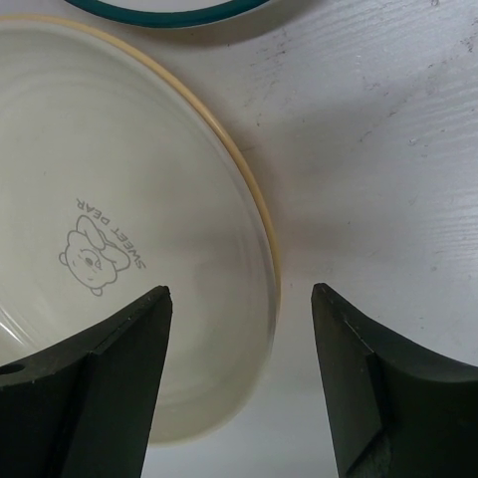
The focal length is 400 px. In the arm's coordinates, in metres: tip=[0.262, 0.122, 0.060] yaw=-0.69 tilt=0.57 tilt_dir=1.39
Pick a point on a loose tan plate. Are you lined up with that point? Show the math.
Loose tan plate: at (55, 199)
Spot straight below the gripper: (258, 267)
Offset right in the image ~ -0.104 m
Offset up in the image ~ 0.023 m
Image right, in the arm's axes = (cos(yaw), sin(yaw)) = (cos(-0.69), sin(-0.69)) = (0.771, -0.637)
Image up, in the arm's axes = (-sin(yaw), cos(yaw)) = (0.637, 0.771)
Move = offset right * image right + offset up * image up = -0.104 * (0.771, -0.637) + 0.023 * (0.637, 0.771) = (-0.066, 0.084) m
New position = tip + move = (0.262, 0.122) + (-0.066, 0.084) = (0.196, 0.206) m
Distance to move = sqrt((-0.066)**2 + 0.084**2) = 0.107 m
Lined up (within 0.02 m)? 0.107 >= 0.02, so no
